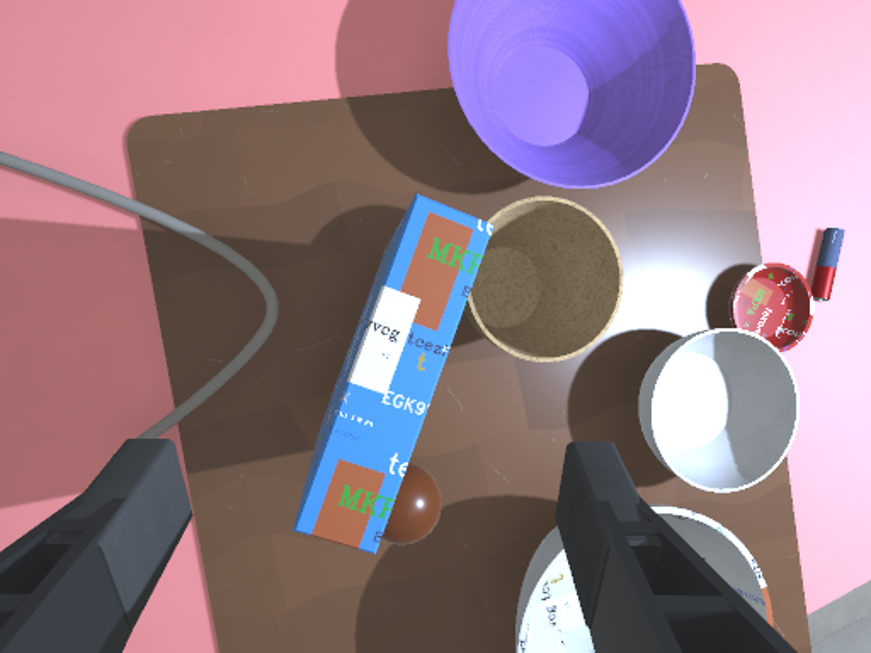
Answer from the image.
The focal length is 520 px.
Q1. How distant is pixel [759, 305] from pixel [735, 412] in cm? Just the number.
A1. 6.6

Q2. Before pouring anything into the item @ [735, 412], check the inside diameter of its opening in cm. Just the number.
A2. 8.3

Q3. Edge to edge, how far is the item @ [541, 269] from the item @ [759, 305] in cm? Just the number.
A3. 10.5

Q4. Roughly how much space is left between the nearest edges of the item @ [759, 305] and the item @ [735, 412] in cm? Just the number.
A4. 0.9

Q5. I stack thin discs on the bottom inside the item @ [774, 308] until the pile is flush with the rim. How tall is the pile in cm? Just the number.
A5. 1.0

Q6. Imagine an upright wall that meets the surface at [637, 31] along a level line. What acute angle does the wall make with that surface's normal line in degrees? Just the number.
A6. 54

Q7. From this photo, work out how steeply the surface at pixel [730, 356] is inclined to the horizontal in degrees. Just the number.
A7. 53

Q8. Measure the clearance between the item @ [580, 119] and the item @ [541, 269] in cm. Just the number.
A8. 1.3

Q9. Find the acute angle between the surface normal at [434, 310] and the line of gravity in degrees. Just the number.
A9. 0

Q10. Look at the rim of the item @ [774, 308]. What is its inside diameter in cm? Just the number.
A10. 4.8

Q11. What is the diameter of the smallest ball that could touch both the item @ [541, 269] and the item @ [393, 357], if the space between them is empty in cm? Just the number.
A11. 0.8

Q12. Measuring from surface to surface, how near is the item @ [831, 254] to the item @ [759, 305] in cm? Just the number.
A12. 1.3

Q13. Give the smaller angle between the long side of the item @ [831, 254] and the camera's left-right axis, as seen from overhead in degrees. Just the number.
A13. 77

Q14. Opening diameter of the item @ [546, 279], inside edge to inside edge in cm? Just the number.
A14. 6.8

